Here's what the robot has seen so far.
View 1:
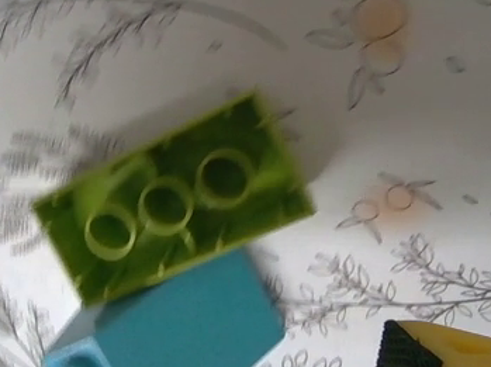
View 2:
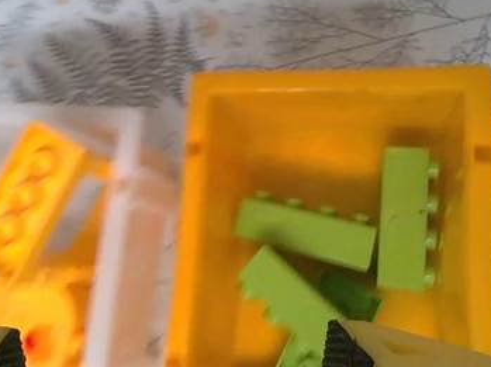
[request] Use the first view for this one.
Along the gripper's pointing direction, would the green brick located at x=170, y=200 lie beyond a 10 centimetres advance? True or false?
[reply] false
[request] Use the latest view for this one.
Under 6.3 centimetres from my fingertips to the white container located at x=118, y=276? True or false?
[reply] false
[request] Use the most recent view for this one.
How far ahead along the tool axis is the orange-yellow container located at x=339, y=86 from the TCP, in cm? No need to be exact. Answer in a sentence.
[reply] Depth-wise, along the approach, the orange-yellow container located at x=339, y=86 lies in front of the fingers by 14 centimetres.
